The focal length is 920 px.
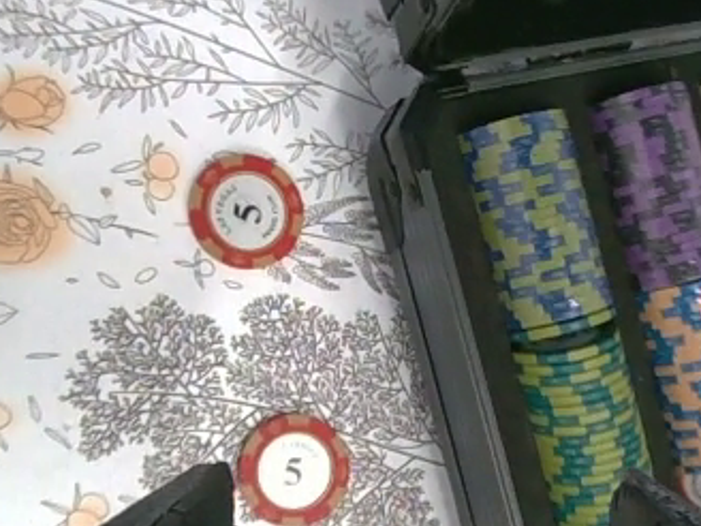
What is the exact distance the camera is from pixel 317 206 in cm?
33.7

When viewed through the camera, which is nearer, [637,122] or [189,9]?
[637,122]

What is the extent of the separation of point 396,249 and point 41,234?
0.382ft

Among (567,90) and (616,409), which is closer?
(616,409)

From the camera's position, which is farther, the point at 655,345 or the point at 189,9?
the point at 189,9

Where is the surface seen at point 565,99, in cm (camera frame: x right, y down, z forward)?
(7.3, -5.4, 31.1)

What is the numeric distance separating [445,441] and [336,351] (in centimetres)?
5.1

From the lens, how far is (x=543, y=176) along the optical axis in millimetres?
292

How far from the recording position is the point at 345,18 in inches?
13.78

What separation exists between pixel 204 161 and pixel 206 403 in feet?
0.272

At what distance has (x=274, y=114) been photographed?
336 mm

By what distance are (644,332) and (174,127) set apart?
176 millimetres

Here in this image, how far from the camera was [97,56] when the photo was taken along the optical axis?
319 mm

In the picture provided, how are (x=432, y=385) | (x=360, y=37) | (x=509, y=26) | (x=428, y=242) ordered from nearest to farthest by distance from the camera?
1. (x=509, y=26)
2. (x=428, y=242)
3. (x=432, y=385)
4. (x=360, y=37)

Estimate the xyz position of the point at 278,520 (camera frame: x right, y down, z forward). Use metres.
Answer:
(-0.025, 0.090, 0.316)

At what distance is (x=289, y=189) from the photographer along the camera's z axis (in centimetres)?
33.1

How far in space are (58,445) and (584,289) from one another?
176mm

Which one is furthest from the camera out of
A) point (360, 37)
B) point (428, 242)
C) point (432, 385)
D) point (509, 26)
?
point (360, 37)

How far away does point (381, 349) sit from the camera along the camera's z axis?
0.338m

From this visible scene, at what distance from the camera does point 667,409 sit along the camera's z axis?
0.311 meters

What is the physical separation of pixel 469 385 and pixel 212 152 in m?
0.119

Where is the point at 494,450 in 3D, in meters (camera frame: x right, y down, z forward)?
(0.047, 0.061, 0.292)

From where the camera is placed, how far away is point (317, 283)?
333 mm
